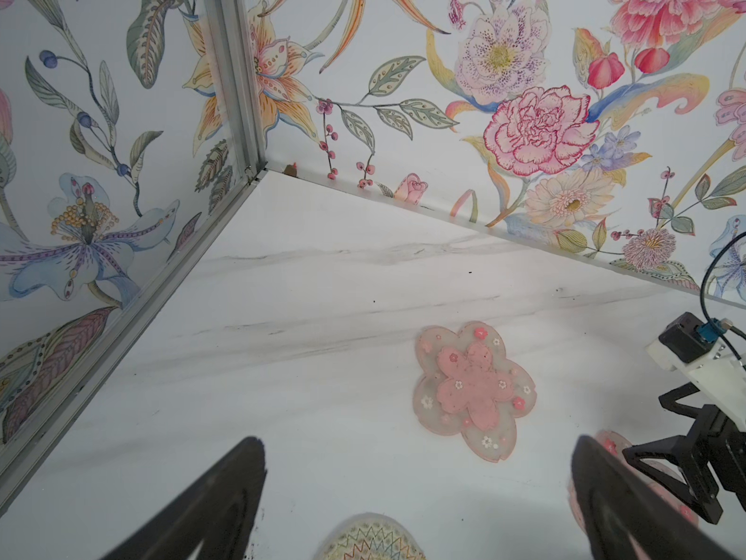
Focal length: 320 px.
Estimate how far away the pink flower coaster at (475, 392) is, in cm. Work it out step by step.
True span ~ 14.2 cm
Edges: (417, 357), (528, 413)
Span in pixels = sqrt((528 - 417)**2 + (413 - 357)**2) = 124 px
Depth = focal length * true span / span in pixels = 320 * 14.2 / 124 = 36.6 cm
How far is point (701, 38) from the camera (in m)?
0.382
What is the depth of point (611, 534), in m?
0.080
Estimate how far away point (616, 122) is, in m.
0.458
